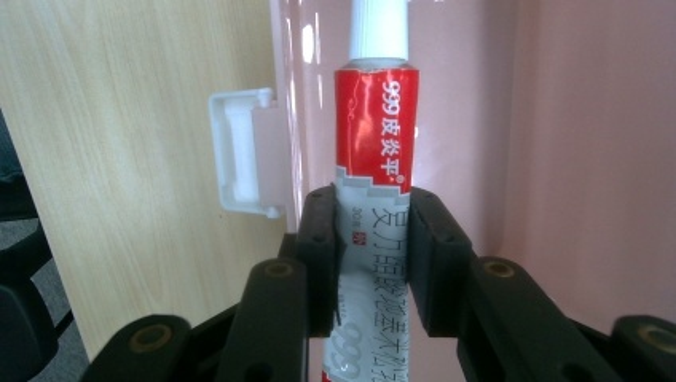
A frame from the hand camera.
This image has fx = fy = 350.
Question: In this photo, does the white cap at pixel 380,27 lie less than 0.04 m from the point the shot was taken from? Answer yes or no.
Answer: no

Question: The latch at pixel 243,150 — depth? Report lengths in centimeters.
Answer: 13.4 cm

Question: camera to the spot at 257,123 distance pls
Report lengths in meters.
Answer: 0.110 m

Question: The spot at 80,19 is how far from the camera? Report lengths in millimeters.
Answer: 211 mm

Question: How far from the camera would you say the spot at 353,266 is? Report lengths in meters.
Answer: 0.085 m

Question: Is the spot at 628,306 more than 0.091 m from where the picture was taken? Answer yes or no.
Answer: yes

